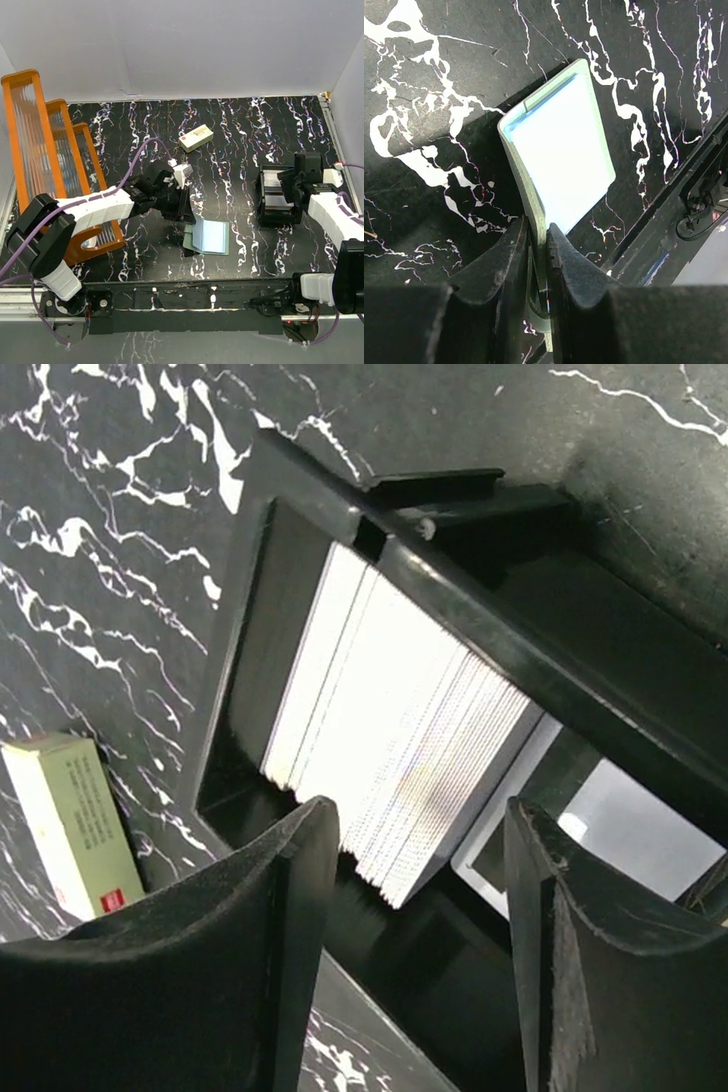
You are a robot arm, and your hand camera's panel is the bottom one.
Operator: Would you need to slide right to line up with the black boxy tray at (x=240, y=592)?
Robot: No.
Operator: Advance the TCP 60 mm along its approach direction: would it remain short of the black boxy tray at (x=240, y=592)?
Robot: No.
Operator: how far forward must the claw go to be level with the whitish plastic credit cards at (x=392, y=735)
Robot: 24 mm.
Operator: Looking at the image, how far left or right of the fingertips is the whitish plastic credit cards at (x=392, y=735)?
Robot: 7 mm left.
